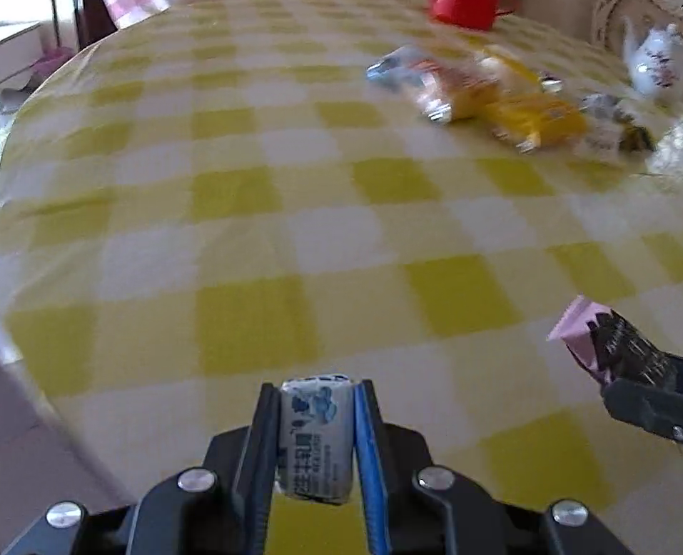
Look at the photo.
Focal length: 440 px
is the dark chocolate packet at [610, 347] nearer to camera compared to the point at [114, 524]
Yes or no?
no
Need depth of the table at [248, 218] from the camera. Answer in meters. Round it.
0.27 meters
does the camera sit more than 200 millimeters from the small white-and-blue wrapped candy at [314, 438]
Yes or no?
no
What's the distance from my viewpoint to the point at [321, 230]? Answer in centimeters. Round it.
27 centimeters
